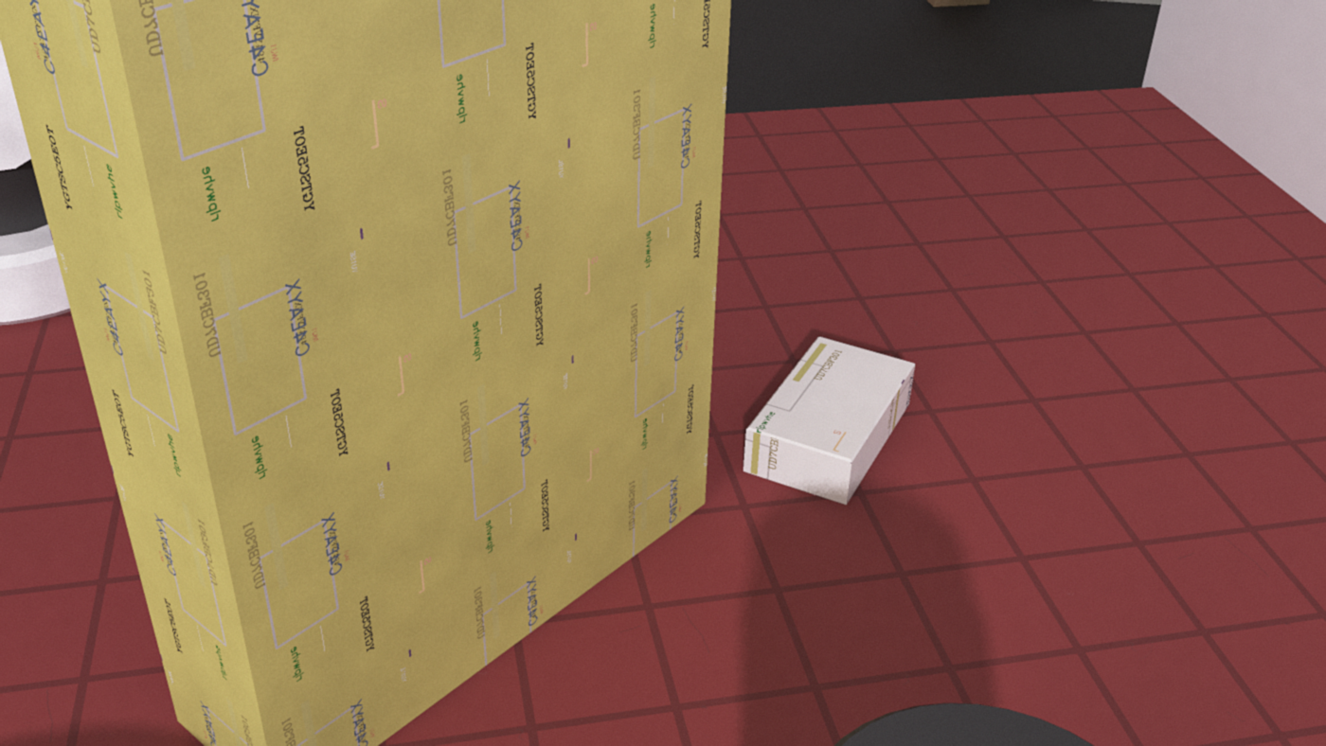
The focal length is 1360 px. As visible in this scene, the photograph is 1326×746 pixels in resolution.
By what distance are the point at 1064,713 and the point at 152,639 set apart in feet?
1.00

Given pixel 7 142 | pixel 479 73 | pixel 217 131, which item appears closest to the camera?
pixel 217 131

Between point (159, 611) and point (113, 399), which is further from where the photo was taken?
point (159, 611)

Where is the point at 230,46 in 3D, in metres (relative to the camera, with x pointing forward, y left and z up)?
(0.290, 0.092, 0.069)

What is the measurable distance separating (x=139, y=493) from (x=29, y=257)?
29.0 cm

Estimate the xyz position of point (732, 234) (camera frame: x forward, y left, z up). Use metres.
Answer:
(0.712, -0.036, 0.072)

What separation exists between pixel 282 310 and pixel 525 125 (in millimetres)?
85

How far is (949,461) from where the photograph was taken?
1.825ft

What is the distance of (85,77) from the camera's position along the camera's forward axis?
0.29 metres

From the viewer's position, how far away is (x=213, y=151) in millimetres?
297

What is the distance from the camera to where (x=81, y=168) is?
307mm

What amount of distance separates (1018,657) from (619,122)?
0.23 metres

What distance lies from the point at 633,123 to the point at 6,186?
0.35m

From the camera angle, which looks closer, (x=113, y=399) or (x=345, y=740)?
(x=113, y=399)

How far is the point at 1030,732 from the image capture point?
268 millimetres

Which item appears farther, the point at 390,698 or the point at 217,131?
the point at 390,698

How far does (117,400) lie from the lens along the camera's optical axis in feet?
1.16

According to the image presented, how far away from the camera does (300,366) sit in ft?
1.12

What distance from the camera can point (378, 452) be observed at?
0.38m

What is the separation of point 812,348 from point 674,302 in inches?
5.44

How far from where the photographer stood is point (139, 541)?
387 mm

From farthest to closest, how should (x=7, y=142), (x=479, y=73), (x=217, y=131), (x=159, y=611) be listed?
1. (x=7, y=142)
2. (x=159, y=611)
3. (x=479, y=73)
4. (x=217, y=131)

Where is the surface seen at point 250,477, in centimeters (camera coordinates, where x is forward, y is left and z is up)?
(34.3, 10.4, -2.6)
